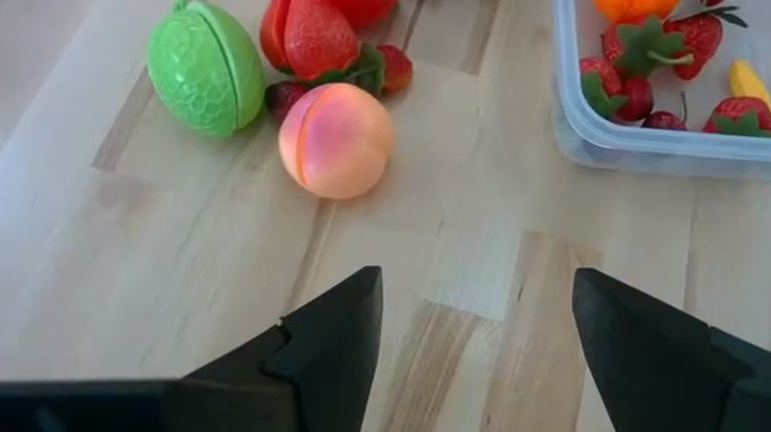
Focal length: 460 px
larger camera distance the peach or the small strawberry @ (397, 64): The small strawberry.
breadth of the peach: 4.9 centimetres.
point-to-point distance the peach @ (337, 139)–the small strawberry @ (397, 64): 6.6 centimetres.
